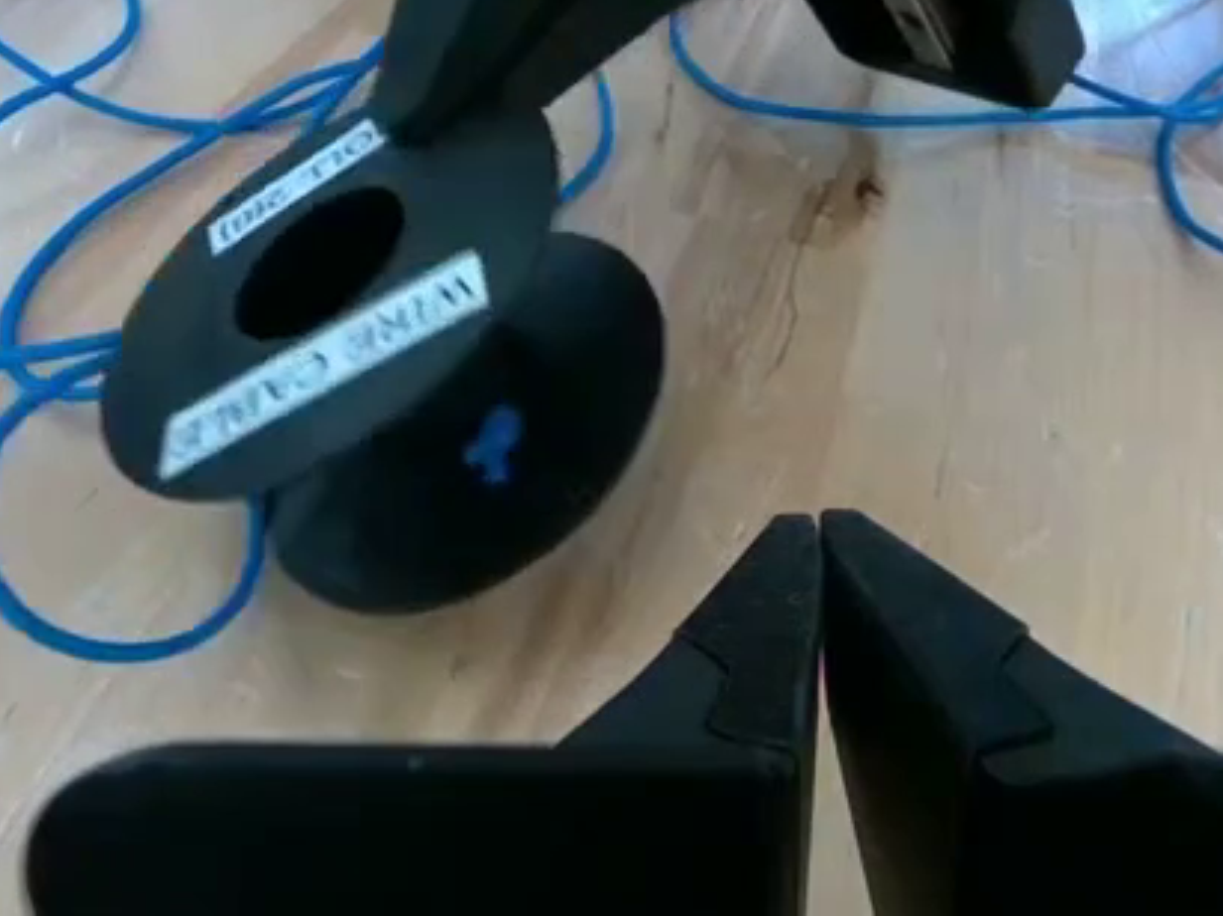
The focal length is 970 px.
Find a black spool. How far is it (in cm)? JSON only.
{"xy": [391, 352], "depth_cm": 11.2}
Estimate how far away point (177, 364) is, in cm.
12.4
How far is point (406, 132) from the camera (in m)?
0.131
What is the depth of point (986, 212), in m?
0.208
